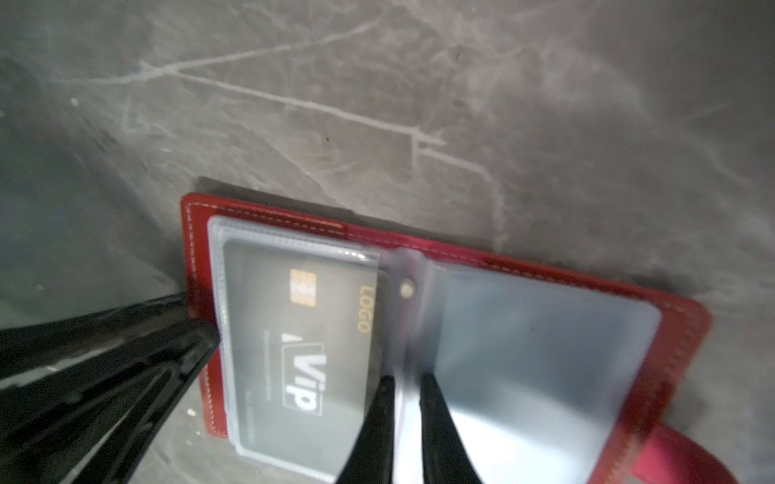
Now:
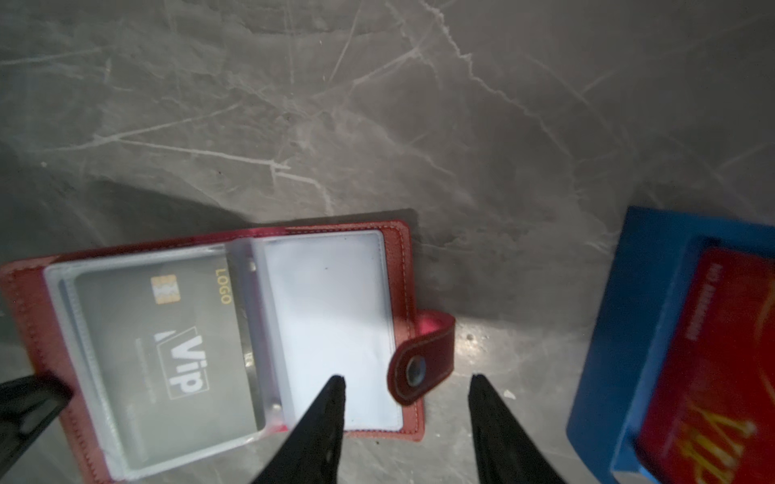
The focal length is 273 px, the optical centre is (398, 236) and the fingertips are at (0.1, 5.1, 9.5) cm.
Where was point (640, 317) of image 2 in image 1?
out of view
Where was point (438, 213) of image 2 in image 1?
[696, 248]
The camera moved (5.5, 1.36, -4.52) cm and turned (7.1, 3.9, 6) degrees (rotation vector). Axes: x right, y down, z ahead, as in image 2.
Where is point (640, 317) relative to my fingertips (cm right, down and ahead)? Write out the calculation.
In image 1: out of view, so can't triangulate
Estimated depth: about 10.5 cm
Right of the camera: about 9.3 cm
Down from the camera: about 2.9 cm
From the fingertips = (right, down, depth) - fingertips = (9.3, 2.9, 10.5) - (0.1, 5.1, 9.5) = (9.2, -2.2, 1.0) cm
Between the fingers? no
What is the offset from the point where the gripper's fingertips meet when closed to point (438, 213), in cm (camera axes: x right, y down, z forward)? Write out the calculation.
In image 1: (696, 248)
Lens distortion: small
Corrected for the turn = (696, 248) rotated by (-7.1, -3.9, -6) degrees = (661, 252)
Parallax in x = 661 - 438 = 223 px
Pixels from centre = 661 - 398 = 263 px
Depth = (focal length * move right - pixels from centre * move ahead) / parallax = (273 * 5.5 - 263 * (-4.52)) / 223 = (1501.5 - (-1188.76)) / 223 = 2690.26 / 223 = 12.1 cm
Right of the camera = (x - centre x) * depth / focal length = (438 - 398) * 12.1 / 273 = 1.8 cm
Down from the camera = (y - centre y) * depth / focal length = (213 - 236) * 12.1 / 273 = -1.0 cm
From the fingertips = (right, down, depth) - fingertips = (1.8, -1.0, 12.1) - (0.1, 5.1, 9.5) = (1.7, -6.1, 2.6) cm
Between the fingers? no
